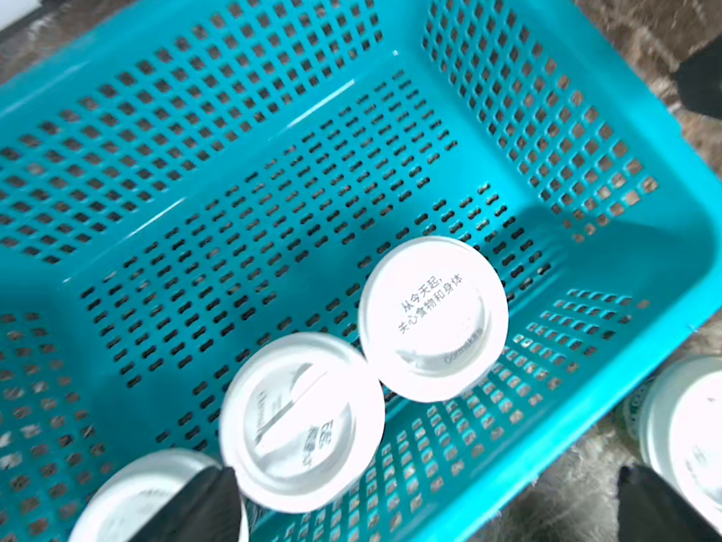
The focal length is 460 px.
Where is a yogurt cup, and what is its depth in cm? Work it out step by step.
Pixel: (435, 312)
Endpoints: (390, 252), (476, 382)
Apparent span = sqrt((476 - 390)**2 + (382 - 252)**2) = 156 px
Actual span ~ 6.8 cm
Distance from the camera = focal length * actual span / apparent span = 460 * 6.8 / 156 = 20.1 cm
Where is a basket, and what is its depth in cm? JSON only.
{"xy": [364, 86], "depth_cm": 32.5}
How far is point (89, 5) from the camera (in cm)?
34.0
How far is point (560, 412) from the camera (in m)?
0.176
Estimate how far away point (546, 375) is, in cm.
20.7
